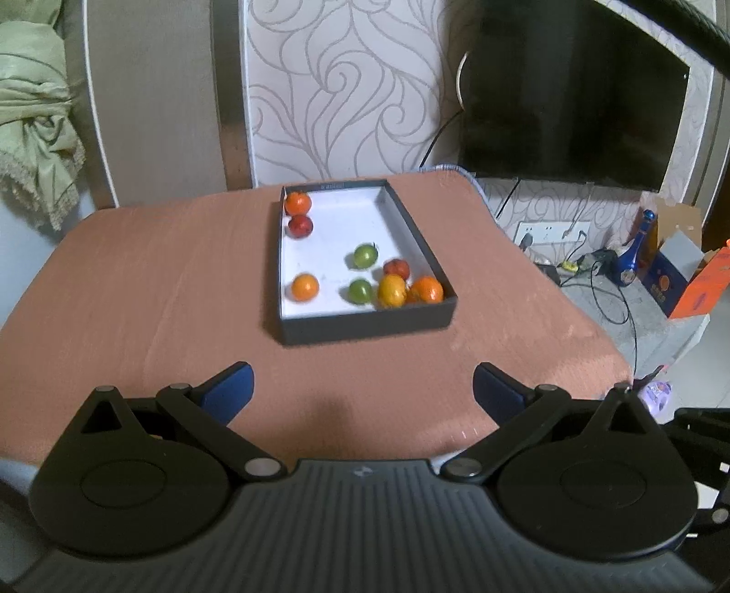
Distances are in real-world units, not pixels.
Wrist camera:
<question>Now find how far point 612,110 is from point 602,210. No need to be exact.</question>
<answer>approximately 0.43 metres</answer>
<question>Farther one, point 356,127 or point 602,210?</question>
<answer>point 602,210</answer>
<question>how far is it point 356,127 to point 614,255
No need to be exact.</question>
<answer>approximately 1.09 metres</answer>
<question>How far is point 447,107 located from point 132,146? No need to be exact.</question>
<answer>approximately 0.70 metres</answer>
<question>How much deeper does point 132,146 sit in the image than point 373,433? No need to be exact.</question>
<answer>approximately 0.30 metres</answer>
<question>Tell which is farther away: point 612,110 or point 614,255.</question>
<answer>point 614,255</answer>
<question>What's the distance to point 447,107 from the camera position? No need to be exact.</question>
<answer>approximately 0.70 metres</answer>
